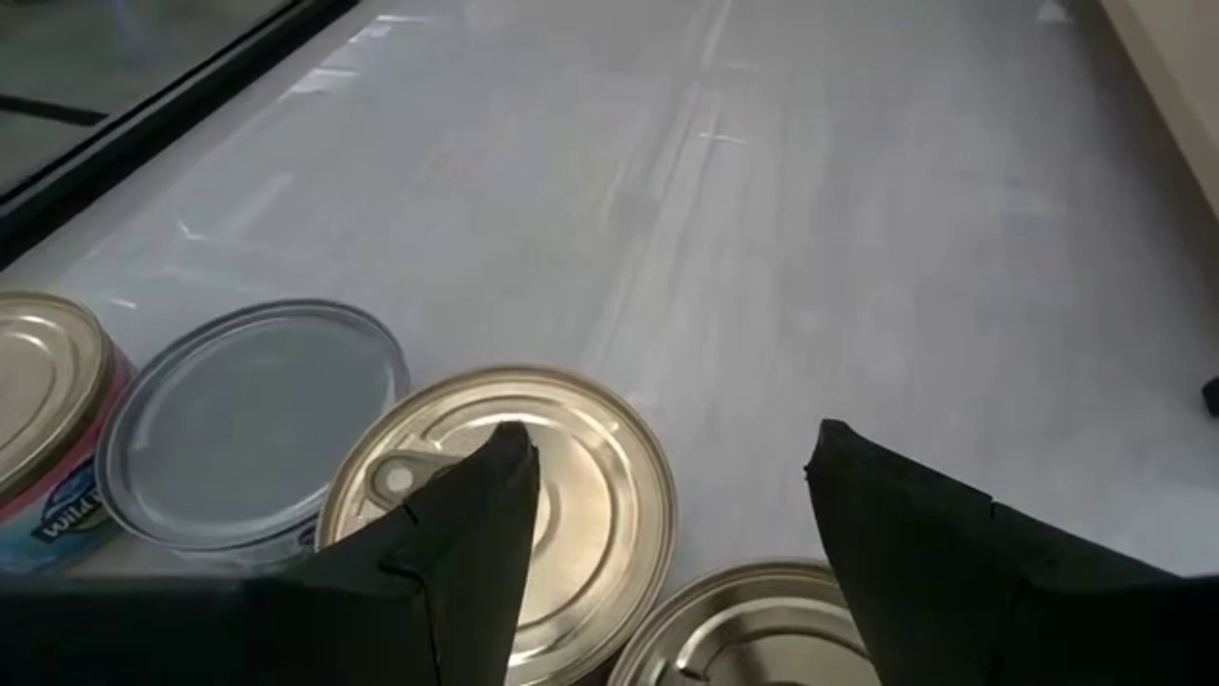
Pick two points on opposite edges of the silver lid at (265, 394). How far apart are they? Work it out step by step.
Actual size: about 8.7 cm
Endpoints: (171, 550), (323, 299)
Apparent size = sqrt((323 - 171)^2 + (550 - 299)^2) = 293 px
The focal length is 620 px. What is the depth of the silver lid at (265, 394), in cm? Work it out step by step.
Distance = focal length * actual size / apparent size = 620 * 8.7 / 293 = 18.4 cm
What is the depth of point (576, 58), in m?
0.38
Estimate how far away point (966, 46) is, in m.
0.39
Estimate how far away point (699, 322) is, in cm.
24.6
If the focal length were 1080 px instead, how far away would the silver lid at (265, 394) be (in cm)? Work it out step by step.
Distance = focal length * actual size / apparent size = 1080 * 8.7 / 293 = 32.1 cm
